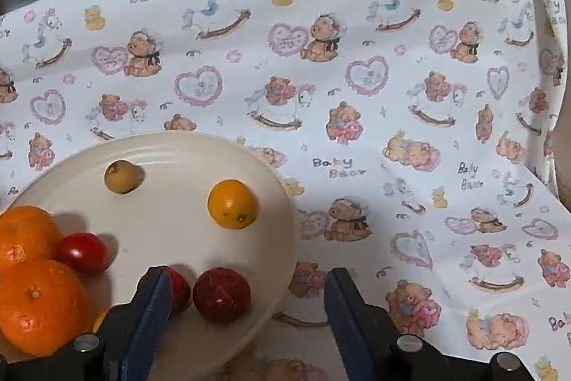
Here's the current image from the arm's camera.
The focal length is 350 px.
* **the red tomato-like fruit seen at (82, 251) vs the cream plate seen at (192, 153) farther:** the cream plate
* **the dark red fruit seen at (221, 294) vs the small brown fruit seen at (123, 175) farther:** the small brown fruit
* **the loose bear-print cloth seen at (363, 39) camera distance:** 23.6 cm
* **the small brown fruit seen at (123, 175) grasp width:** 2.5 cm
